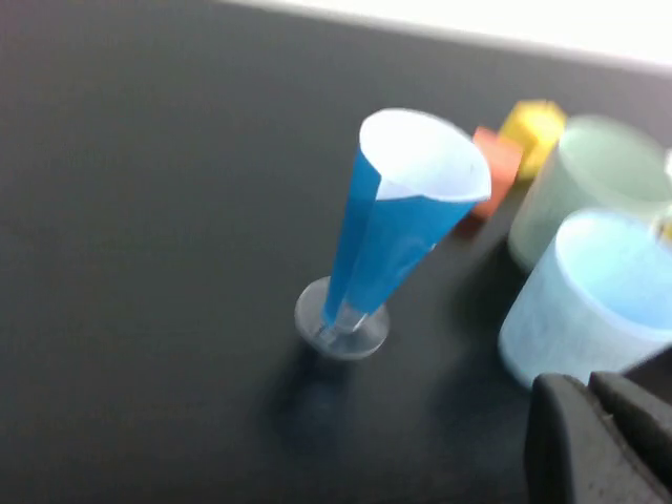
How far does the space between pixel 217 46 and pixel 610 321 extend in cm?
36.7

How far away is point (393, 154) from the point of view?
0.26 meters

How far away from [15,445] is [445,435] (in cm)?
20.3

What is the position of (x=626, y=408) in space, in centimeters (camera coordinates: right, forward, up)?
(4.4, 9.8, -2.3)

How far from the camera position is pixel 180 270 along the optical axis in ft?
1.18

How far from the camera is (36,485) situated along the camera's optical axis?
272 mm

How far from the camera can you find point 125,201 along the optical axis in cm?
38.2

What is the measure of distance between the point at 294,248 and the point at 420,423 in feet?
0.42

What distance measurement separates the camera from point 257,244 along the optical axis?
1.269 ft

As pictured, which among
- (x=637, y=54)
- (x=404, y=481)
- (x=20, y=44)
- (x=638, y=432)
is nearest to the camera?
(x=638, y=432)

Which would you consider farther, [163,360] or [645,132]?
[645,132]

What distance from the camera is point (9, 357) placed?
30.3 cm

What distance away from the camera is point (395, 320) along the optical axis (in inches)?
14.74

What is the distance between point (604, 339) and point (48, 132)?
345mm

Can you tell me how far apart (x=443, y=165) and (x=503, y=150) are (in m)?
0.20

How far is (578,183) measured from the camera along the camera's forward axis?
39.0 centimetres

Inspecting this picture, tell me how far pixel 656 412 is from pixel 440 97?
1.597 feet

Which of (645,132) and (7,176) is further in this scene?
(645,132)

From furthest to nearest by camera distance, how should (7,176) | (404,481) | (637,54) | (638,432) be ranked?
(637,54) > (7,176) > (404,481) > (638,432)

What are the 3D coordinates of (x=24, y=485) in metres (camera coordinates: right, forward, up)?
(-0.132, 0.271, -0.096)

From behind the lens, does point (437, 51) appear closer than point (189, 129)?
No

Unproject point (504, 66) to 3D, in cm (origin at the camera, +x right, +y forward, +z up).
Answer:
(16.1, 62.4, 18.7)

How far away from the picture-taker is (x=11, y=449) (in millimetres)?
278
